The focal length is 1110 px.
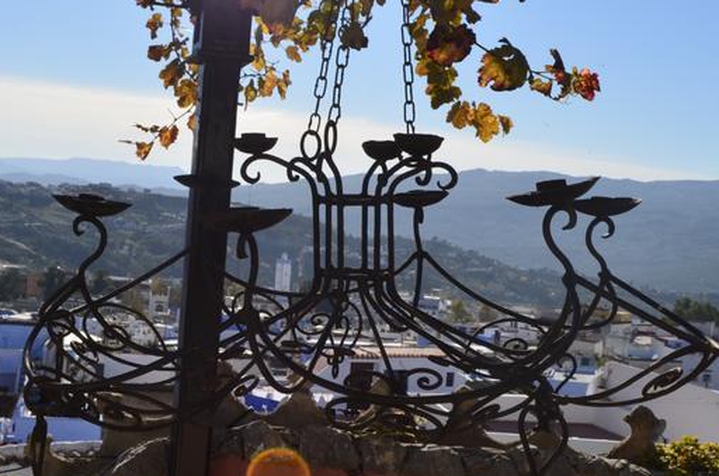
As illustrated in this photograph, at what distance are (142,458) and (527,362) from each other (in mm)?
1513

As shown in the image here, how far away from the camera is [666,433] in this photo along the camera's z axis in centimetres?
1186

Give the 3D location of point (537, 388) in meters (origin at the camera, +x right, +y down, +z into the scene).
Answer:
(0.33, 0.28, 2.11)

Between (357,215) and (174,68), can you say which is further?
(174,68)

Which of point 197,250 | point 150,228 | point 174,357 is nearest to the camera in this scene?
point 174,357

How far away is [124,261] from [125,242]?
269 centimetres

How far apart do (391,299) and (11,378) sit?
24325 mm

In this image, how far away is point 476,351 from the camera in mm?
2174

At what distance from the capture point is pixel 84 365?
268 cm

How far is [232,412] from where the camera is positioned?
11.3ft

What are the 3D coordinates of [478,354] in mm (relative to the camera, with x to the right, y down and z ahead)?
(222, 220, 2121)

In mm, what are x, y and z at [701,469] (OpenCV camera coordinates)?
(1062, 723, 3567)

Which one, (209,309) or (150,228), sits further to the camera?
(150,228)

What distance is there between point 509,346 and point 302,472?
2.54ft

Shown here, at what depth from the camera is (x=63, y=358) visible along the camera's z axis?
256 cm

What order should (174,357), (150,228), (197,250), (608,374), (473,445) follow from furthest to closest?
1. (150,228)
2. (608,374)
3. (473,445)
4. (197,250)
5. (174,357)

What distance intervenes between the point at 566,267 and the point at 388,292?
33 cm

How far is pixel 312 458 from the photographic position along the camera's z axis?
3.34m

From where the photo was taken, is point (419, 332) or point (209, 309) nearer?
point (419, 332)

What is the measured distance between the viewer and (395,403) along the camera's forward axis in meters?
2.02

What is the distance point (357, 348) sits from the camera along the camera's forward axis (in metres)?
2.91

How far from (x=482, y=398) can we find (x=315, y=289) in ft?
1.22

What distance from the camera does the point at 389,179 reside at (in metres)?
2.20
